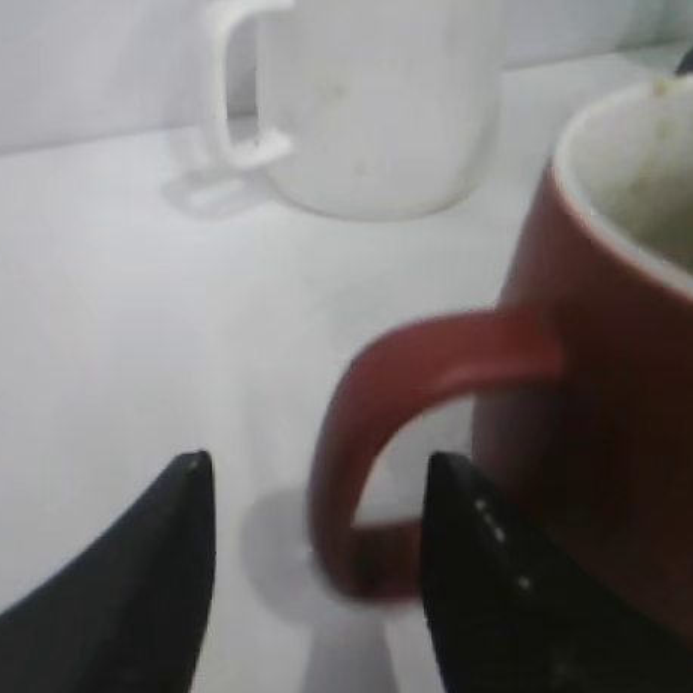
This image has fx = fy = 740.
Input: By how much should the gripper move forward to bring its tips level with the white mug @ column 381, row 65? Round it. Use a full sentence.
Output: The approach-axis offset between the TCP and the white mug @ column 381, row 65 is 14 cm.
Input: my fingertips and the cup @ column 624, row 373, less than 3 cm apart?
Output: No.
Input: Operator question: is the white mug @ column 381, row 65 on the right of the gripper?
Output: Yes.
